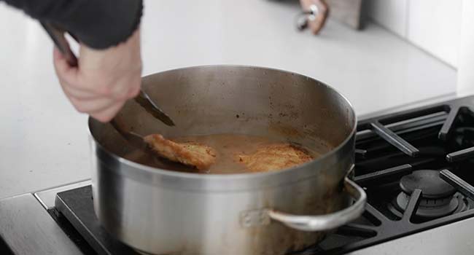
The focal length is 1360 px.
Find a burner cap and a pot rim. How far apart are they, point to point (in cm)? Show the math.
Burner cap: pixel (426, 184), depth ≈ 167.5 cm
Pot rim: pixel (232, 175), depth ≈ 138.1 cm
Offset in the image plane ≈ 23.9 cm
Depth offset = 167.5 - 138.1 = 29.4 cm
Distance = √(offset in the image plane² + depth offset²) = √(23.9² + 29.4²) = 37.9 cm
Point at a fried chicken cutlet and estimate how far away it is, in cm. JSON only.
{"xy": [275, 157], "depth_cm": 160.5}
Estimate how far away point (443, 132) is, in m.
1.784
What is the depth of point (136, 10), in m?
1.356
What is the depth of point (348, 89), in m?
2.126
